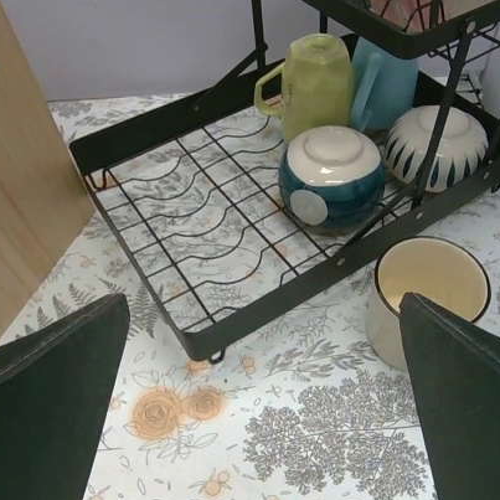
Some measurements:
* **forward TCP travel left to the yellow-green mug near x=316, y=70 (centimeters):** 37.3
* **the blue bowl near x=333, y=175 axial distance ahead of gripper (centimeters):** 26.7
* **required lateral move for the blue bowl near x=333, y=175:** right
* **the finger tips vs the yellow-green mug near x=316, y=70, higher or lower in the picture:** lower
